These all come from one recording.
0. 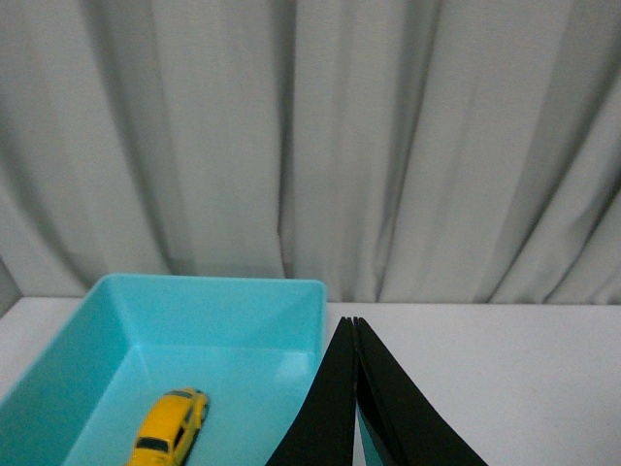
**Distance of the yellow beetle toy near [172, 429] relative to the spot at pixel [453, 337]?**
Around 340 mm.

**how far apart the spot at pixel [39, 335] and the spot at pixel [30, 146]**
Around 237 mm.

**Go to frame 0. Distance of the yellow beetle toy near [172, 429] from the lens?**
Around 335 mm.

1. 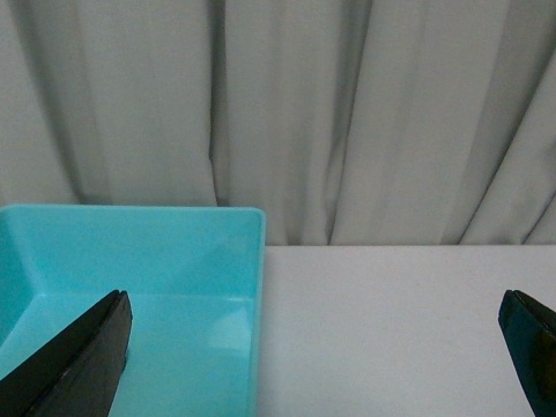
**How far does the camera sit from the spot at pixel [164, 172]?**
Around 462 mm.

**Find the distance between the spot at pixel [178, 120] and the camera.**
Around 424 mm.

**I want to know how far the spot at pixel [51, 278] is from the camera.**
Around 450 mm.

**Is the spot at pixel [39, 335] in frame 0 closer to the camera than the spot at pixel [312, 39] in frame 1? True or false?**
False.

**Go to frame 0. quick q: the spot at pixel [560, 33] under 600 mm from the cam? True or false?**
True.

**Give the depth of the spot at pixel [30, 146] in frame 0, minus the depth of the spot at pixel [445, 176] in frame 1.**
-76 mm.

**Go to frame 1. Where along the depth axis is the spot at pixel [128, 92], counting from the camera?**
Around 408 mm.

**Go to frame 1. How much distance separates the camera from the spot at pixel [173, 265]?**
Around 438 mm.

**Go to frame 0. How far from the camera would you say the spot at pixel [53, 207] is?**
Around 443 mm.

